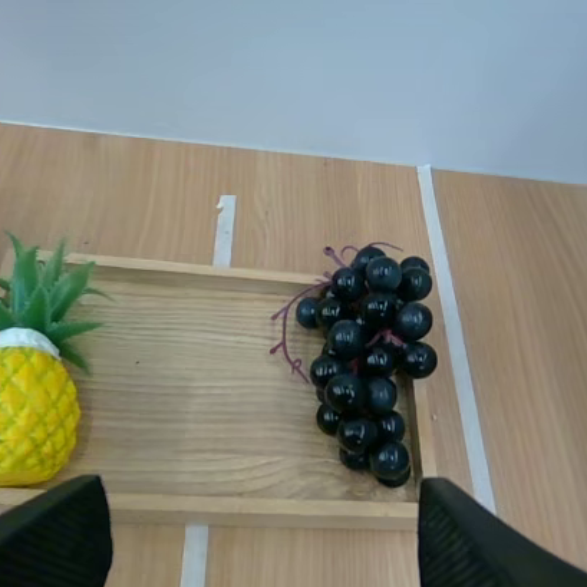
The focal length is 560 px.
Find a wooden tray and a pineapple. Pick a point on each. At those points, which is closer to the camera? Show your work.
Wooden tray: at (200, 434), depth ≈ 31.5 cm
Pineapple: at (9, 424), depth ≈ 24.4 cm
Compare the depths: 24.4 < 31.5
Closer to the camera: pineapple
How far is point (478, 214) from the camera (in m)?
0.462
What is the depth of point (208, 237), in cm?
40.5
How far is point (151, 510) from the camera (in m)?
0.276
